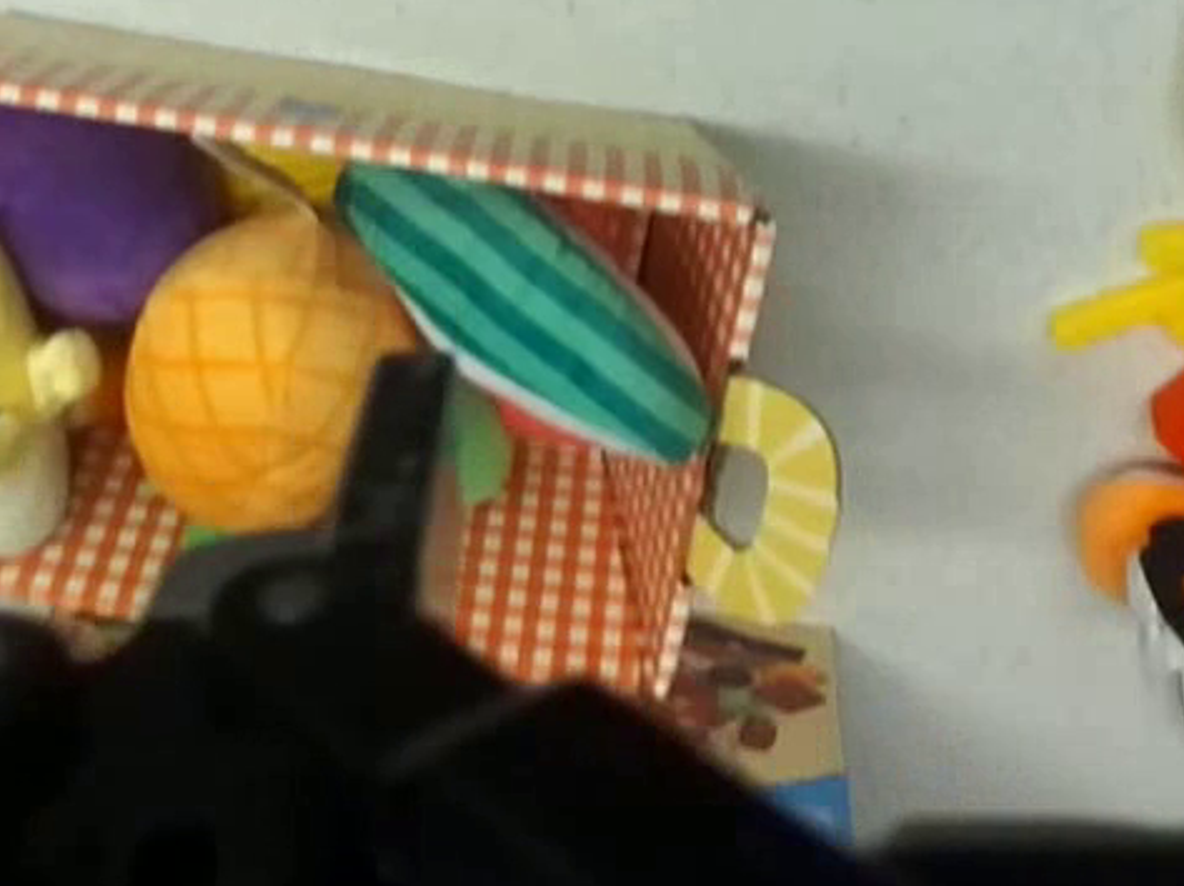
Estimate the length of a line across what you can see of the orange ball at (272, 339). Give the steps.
Physical size ≈ 9.2 cm
Edges: (180, 510), (333, 228)
Size in the image = √((333 − 180)² + (510 − 228)²) = 321 px
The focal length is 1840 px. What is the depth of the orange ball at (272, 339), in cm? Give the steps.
Distance = focal length × physical size ÷ size in the image = 1840 × 9.2 ÷ 321 = 52.7 cm
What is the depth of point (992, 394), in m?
0.64
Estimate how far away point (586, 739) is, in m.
0.10
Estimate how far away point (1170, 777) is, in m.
0.71
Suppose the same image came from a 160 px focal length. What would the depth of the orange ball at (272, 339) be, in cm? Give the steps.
Distance = focal length × physical size ÷ size in the image = 160 × 9.2 ÷ 321 = 4.6 cm
